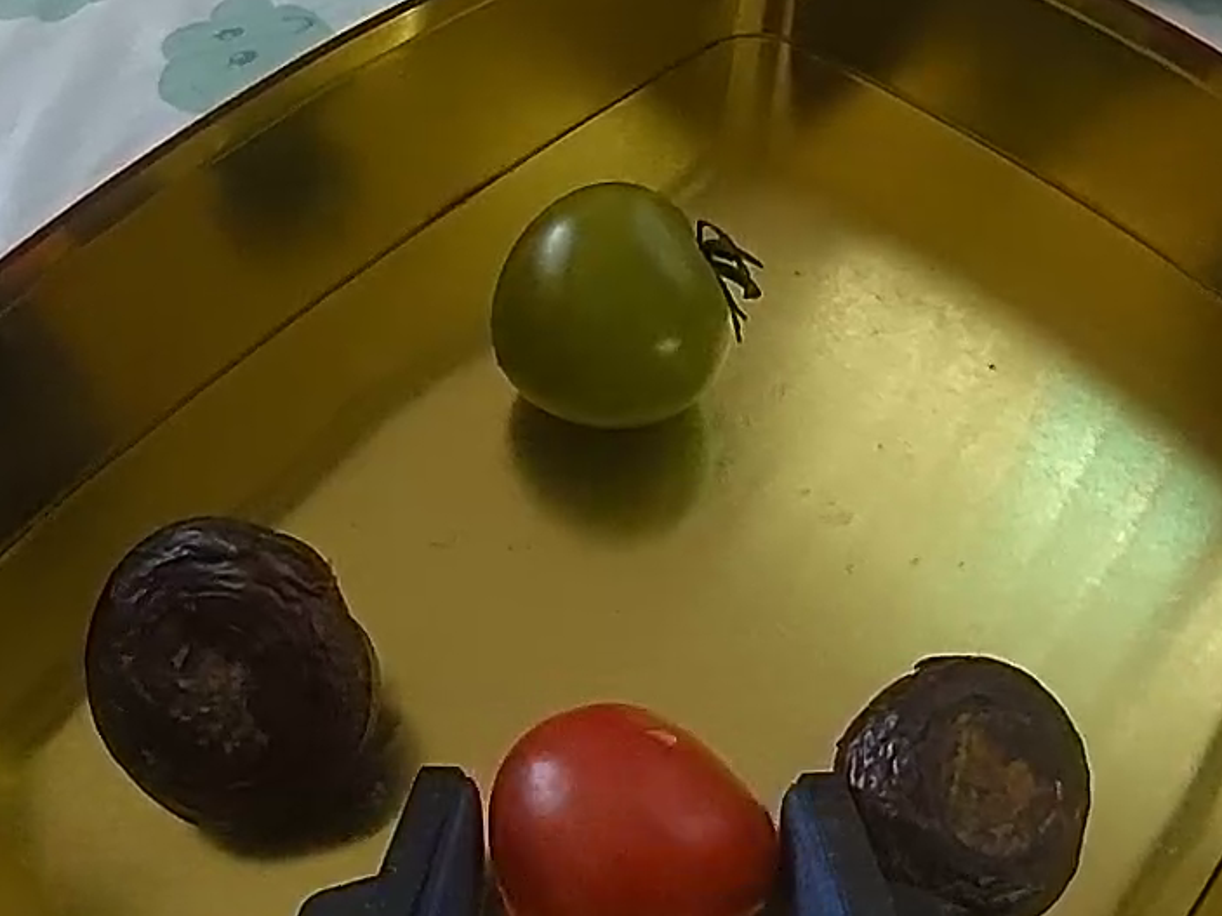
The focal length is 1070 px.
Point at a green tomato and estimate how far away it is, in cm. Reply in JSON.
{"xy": [614, 329], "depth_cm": 15.1}
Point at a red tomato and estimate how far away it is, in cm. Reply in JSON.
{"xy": [633, 854], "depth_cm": 10.1}
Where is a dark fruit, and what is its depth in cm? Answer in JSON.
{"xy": [970, 776], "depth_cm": 12.0}
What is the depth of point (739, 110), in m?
0.216
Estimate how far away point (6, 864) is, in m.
0.134
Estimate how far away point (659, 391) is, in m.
0.156
